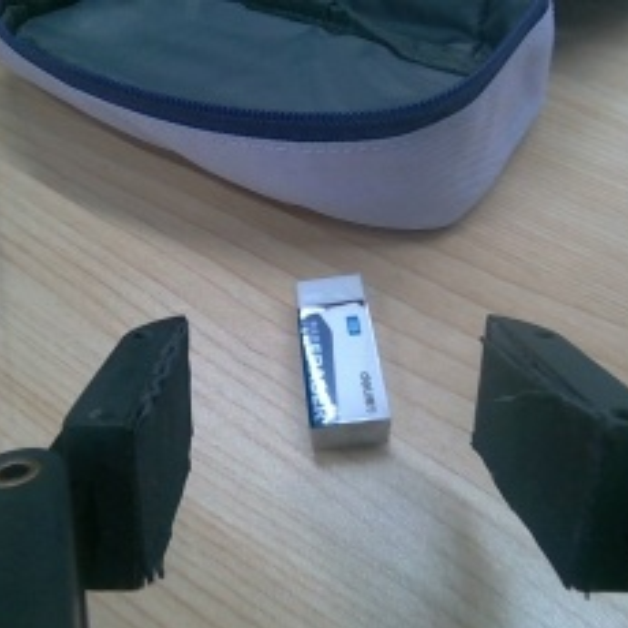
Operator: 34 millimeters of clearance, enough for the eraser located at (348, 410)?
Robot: Yes.
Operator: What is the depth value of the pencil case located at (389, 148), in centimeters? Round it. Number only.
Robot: 14
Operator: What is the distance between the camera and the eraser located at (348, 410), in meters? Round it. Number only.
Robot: 0.13
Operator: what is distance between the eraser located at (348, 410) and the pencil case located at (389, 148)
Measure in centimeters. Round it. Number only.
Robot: 6
